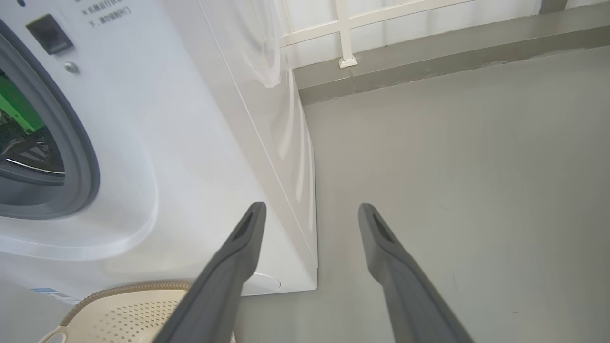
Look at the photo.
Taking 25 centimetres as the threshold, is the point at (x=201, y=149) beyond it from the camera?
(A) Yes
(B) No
B
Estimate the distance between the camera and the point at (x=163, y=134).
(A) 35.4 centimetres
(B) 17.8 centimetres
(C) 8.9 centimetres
B
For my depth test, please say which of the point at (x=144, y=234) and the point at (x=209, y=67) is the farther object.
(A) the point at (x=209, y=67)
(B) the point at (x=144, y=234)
B
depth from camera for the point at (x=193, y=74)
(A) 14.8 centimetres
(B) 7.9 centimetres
A
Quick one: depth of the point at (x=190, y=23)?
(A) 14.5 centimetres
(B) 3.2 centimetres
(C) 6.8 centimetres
A
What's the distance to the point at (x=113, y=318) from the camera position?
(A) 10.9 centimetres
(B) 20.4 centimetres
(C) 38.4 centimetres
C
